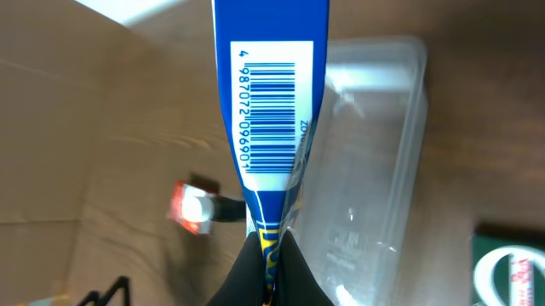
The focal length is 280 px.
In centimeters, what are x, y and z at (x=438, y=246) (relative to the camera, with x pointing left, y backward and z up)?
(-16.2, -26.3, -9.2)

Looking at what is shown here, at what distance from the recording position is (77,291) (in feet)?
2.382

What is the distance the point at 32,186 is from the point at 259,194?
0.868m

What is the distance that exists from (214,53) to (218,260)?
1.217 ft

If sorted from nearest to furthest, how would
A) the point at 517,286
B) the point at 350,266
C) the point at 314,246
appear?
the point at 517,286 → the point at 350,266 → the point at 314,246

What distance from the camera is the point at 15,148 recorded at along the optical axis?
2.174ft

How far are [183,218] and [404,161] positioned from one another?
337mm

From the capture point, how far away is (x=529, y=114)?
239mm

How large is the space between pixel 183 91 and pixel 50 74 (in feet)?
1.344

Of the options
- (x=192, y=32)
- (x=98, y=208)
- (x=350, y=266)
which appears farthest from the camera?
(x=98, y=208)

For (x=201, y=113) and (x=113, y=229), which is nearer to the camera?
(x=201, y=113)

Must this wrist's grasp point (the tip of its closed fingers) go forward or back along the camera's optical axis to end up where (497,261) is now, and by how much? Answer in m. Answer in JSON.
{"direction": "forward", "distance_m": 0.123}

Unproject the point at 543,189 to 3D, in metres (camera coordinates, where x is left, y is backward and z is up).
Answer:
(-0.226, -0.226, -0.031)

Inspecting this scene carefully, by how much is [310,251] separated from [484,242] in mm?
179

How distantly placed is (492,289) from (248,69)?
0.268m

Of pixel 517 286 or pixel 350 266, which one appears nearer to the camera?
pixel 517 286

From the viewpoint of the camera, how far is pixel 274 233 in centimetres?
7.0

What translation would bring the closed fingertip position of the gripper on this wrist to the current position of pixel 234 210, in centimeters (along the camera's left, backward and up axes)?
(4.4, -25.5, -4.0)

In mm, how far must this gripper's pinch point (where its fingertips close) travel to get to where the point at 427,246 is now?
240

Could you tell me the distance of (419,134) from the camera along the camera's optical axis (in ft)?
0.950

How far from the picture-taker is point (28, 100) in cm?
67.2

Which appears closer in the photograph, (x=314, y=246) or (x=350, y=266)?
(x=350, y=266)

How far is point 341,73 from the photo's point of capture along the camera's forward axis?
28.8 centimetres

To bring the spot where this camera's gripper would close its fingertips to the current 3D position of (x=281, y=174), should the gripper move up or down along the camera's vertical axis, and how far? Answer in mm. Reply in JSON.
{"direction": "up", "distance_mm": 29}

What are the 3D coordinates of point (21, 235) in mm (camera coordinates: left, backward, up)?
(624, -688, -212)

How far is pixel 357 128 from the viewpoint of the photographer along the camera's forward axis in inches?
13.01

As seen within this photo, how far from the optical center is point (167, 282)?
503mm
